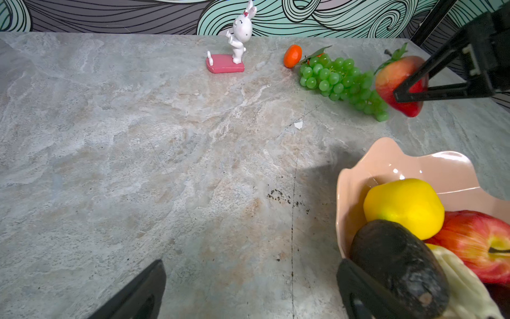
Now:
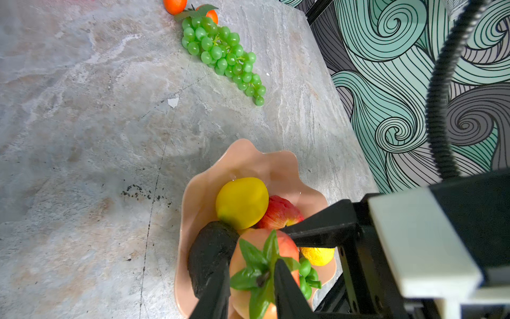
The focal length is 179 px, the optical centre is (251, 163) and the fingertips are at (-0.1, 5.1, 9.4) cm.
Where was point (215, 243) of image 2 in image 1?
[394, 234]
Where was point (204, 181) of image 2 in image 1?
[348, 182]
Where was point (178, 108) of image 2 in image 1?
[303, 129]
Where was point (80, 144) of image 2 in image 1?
[238, 156]
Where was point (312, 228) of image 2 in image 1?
out of view
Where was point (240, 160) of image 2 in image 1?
[383, 163]
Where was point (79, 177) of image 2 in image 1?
[238, 180]
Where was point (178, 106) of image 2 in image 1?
[303, 128]
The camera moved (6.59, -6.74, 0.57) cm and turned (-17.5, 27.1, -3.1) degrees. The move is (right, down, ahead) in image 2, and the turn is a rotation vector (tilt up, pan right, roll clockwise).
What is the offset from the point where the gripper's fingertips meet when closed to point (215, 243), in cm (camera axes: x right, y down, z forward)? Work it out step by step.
In image 1: (394, 234)
Lens distortion: small
Without the rotation = (394, 234) rotated by (17.5, -27.1, 3.1) degrees = (281, 171)
Parallax in y = 171 - 243 = -72 px
Pixels from centre = 171 - 163 = 8 px
Depth = (focal length * move down - pixels from centre * move ahead) / parallax = (179 * (-6.74) - 8 * 0.57) / (-72) = (-1206.46 - 4.56) / (-72) = -1211.02 / (-72) = 16.8 cm
Right of the camera ~ -3.4 cm
Down from the camera ~ 6.9 cm
Offset = (right, down, depth) - fingertips = (-3.4, 6.9, 16.8) - (-0.1, 5.1, 9.4) = (-3.3, 1.8, 7.4) cm
Is that point where the fingertips would close? no
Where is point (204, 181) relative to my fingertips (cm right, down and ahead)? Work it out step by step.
In image 1: (348, 182)
Lens distortion: small
Without the rotation = (348, 182) rotated by (17.5, -27.1, 3.1) degrees = (256, 129)
Parallax in x = 256 - 204 = 52 px
Pixels from centre = 256 - 251 = 5 px
Depth = (focal length * move right - pixels from centre * move ahead) / parallax = (179 * 6.59 - 5 * 0.57) / 52 = (1179.61 - 2.85) / 52 = 1176.76 / 52 = 22.6 cm
Right of the camera ~ -5.9 cm
Down from the camera ~ 2.1 cm
Offset = (right, down, depth) - fingertips = (-5.9, 2.1, 22.6) - (-0.1, 5.1, 9.4) = (-5.8, -3.0, 13.2) cm
Is that point where the fingertips would close? no
